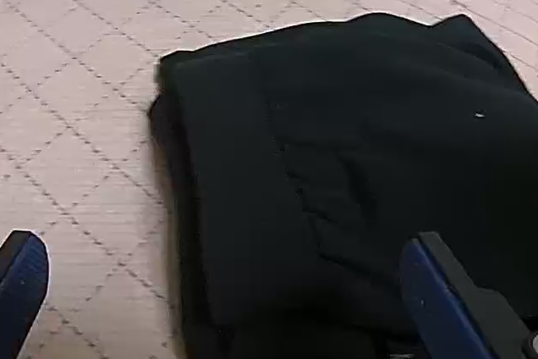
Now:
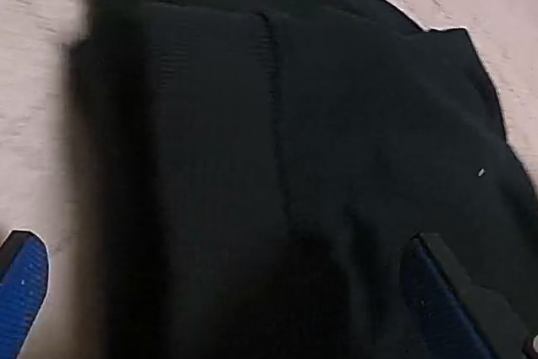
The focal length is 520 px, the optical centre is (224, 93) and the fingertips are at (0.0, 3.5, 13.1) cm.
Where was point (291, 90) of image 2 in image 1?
[279, 91]
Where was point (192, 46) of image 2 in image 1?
[202, 86]
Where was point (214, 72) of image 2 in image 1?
[223, 92]
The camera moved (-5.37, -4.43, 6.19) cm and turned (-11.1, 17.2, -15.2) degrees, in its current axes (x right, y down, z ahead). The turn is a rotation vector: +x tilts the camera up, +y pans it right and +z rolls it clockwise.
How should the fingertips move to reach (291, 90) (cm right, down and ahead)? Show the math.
In image 1: (279, 91)
Lens distortion: small
Without the rotation = (279, 91) rotated by (11.1, -17.2, 15.2) degrees = (135, -17)
Disparity in x = 135 - 291 = -156 px
Pixels from centre = 135 - 224 = -89 px
Depth = (focal length * move right - pixels from centre * move ahead) / disparity = (520 * (-5.37) - (-89) * 6.19) / (-156) = (-2792.4 - (-550.91)) / (-156) = -2241.49 / (-156) = 14.4 cm
Right of the camera = (x - centre x) * depth / focal length = (291 - 224) * 14.4 / 520 = 1.9 cm
Down from the camera = (y - centre y) * depth / focal length = (90 - 93) * 14.4 / 520 = -0.1 cm
From the fingertips = (right, down, depth) - fingertips = (1.9, -0.1, 14.4) - (0.0, 3.5, 13.1) = (1.9, -3.6, 1.3) cm
Would closing now pinch that exact spot? no
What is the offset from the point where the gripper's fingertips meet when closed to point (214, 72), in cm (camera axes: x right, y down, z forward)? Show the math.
In image 1: (223, 92)
Lens distortion: small
Without the rotation = (223, 92) rotated by (11.1, -17.2, 15.2) degrees = (76, -34)
Disparity in x = 76 - 214 = -138 px
Pixels from centre = 76 - 224 = -148 px
Depth = (focal length * move right - pixels from centre * move ahead) / disparity = (520 * (-5.37) - (-148) * 6.19) / (-138) = (-2792.4 - (-916.12)) / (-138) = -1876.28 / (-138) = 13.6 cm
Right of the camera = (x - centre x) * depth / focal length = (214 - 224) * 13.6 / 520 = -0.3 cm
Down from the camera = (y - centre y) * depth / focal length = (72 - 93) * 13.6 / 520 = -0.5 cm
From the fingertips = (right, down, depth) - fingertips = (-0.3, -0.5, 13.6) - (0.0, 3.5, 13.1) = (-0.3, -4.0, 0.5) cm
Would closing now pinch that exact spot? no
